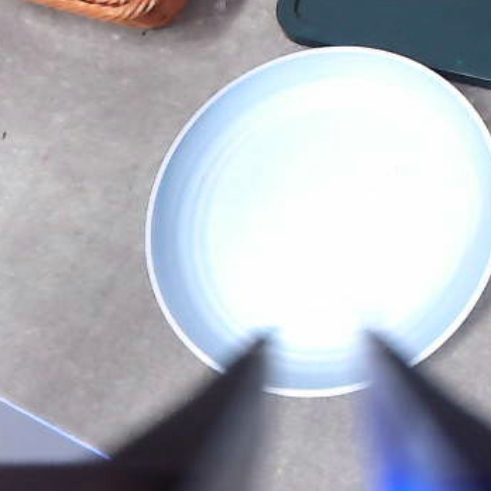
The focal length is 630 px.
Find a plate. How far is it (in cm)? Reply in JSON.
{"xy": [328, 206], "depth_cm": 36.6}
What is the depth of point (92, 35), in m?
0.459
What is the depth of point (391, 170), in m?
0.364
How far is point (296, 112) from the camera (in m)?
0.394
